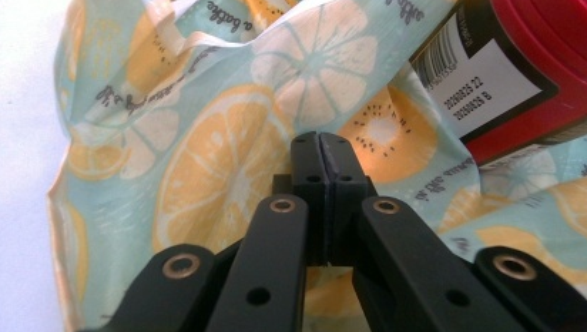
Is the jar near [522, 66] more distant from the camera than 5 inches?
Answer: No.
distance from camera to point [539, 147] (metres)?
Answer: The depth is 0.101 metres.
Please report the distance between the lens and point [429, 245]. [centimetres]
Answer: Close to 6.1 centimetres.
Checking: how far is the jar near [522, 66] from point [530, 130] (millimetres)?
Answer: It's about 24 millimetres.
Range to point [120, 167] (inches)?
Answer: I'd estimate 3.6 inches.
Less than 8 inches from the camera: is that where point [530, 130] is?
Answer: Yes.
